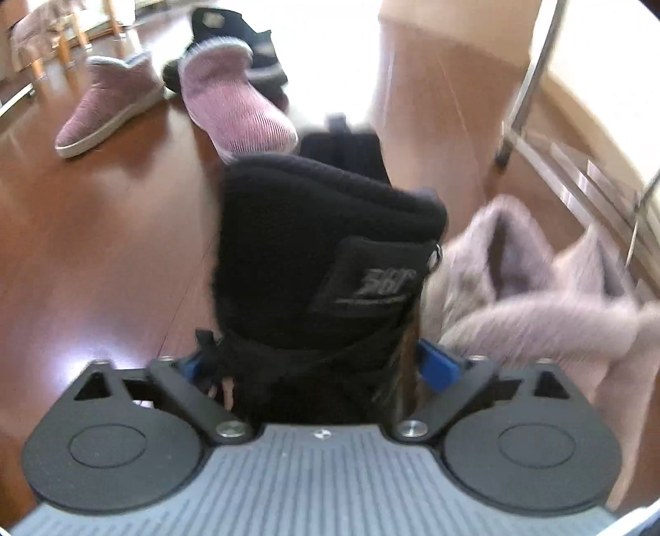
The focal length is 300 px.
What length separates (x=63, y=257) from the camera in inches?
10.54

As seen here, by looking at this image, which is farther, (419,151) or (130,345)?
(419,151)

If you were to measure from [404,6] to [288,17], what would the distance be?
1.752 ft

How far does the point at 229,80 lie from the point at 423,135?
0.975ft

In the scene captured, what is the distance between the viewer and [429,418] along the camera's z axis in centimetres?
6.0

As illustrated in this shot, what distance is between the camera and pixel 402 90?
53.6cm

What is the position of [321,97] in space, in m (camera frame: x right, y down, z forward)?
(-0.001, -0.294, 0.482)

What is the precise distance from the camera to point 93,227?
11.55 inches

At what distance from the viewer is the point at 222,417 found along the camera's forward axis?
61 millimetres

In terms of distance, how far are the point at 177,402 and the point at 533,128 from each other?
77.9 cm

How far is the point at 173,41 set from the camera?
782mm

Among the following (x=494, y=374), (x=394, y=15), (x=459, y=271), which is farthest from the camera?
(x=394, y=15)

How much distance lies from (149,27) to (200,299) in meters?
1.75

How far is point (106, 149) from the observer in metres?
0.39

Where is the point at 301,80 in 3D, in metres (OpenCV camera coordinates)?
(-0.040, -0.364, 0.526)

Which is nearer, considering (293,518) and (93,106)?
(293,518)

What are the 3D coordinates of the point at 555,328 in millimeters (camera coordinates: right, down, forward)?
(111, 29, 115)

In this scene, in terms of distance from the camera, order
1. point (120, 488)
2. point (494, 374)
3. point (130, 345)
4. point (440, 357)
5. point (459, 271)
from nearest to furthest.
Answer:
point (120, 488) < point (494, 374) < point (440, 357) < point (459, 271) < point (130, 345)

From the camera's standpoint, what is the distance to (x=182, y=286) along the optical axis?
0.26 meters

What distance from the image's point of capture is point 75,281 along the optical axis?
0.25 meters

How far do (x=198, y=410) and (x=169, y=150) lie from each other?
414 millimetres

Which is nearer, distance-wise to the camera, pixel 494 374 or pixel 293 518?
pixel 293 518

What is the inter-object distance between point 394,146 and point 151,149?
1.152 ft
